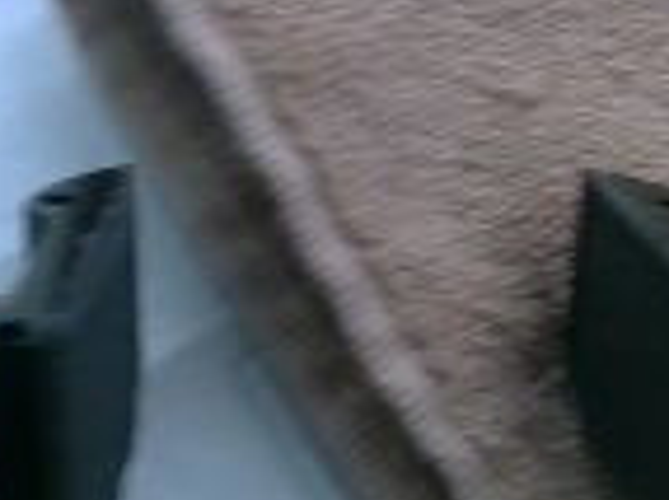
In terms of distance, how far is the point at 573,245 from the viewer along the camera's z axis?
3.90 inches

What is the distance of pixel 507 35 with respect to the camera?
0.109 meters

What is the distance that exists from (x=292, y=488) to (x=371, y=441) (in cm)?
1.7

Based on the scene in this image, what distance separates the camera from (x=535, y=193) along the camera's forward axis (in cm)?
10.0

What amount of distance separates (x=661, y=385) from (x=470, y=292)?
19 millimetres

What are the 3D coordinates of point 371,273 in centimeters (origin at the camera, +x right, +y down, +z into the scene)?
(0.3, 0.2, 9.1)

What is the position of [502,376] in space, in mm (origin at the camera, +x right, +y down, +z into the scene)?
(15, 11, 92)

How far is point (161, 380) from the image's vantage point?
106 millimetres

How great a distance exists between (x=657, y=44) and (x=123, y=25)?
59 millimetres

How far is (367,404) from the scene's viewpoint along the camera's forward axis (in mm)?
90

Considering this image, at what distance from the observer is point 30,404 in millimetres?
67

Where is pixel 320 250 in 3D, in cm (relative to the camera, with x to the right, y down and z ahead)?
(-0.1, 0.0, 9.1)

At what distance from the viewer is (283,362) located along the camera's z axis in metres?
0.094

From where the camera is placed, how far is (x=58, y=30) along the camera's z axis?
0.411ft

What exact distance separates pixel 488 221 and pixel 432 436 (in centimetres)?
2.2

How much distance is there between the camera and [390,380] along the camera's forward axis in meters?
0.088

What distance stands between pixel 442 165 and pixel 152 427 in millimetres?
40

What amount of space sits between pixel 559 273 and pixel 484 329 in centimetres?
1.0
